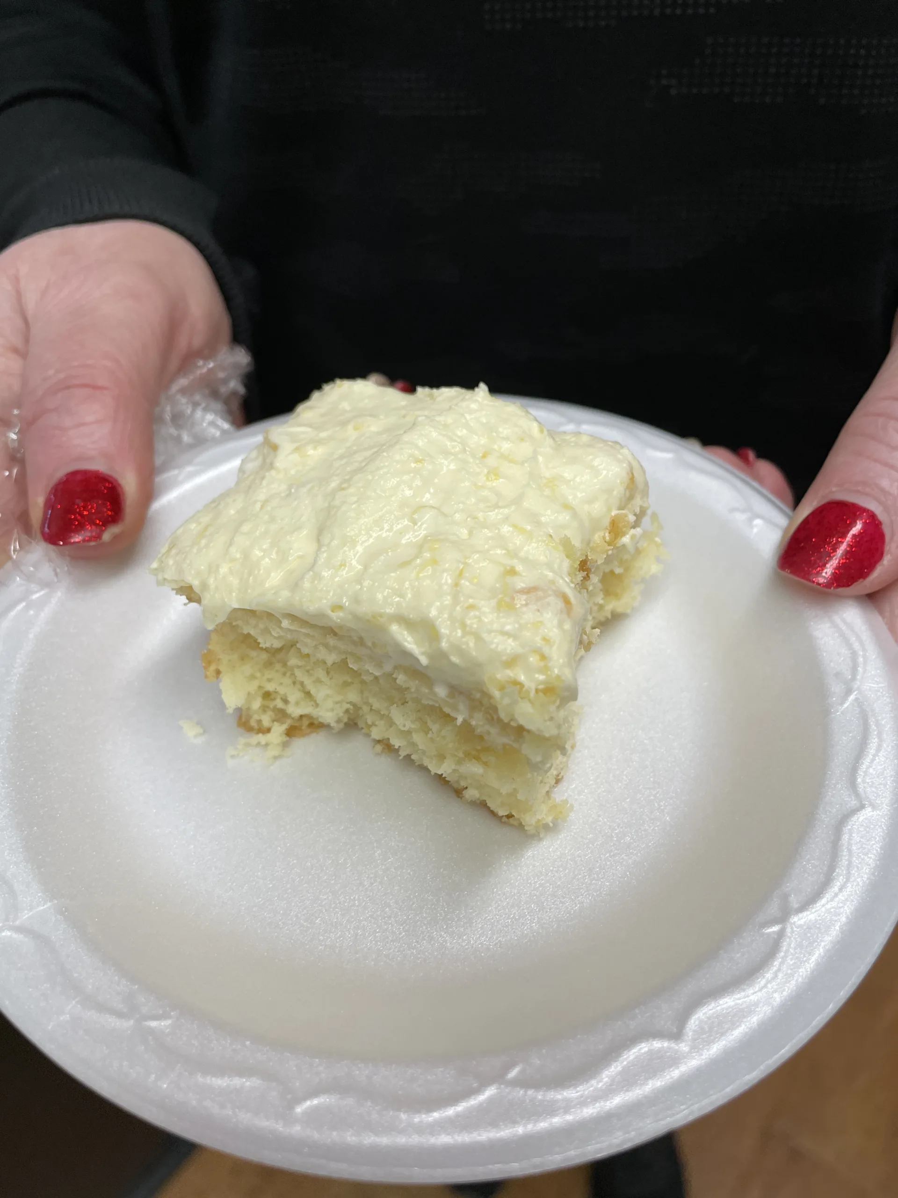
Does the frosted cake square at x=418, y=581 stretch wider than 5 cm?
yes
The frosted cake square at x=418, y=581 — depth?
approximately 18.6 cm
